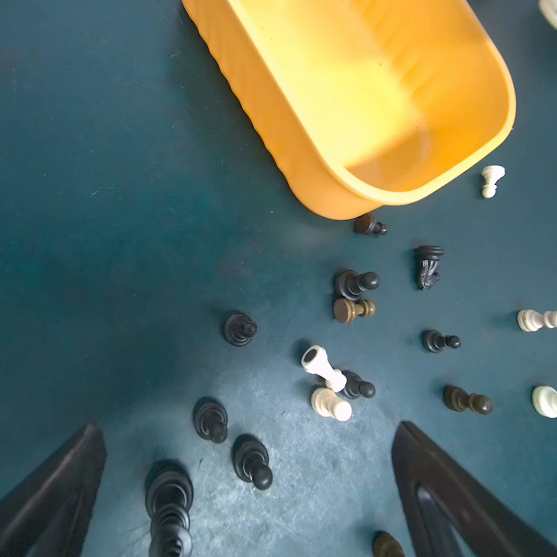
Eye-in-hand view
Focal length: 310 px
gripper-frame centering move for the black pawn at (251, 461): right by 3 mm, then down by 77 mm
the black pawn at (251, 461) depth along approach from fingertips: 47 mm
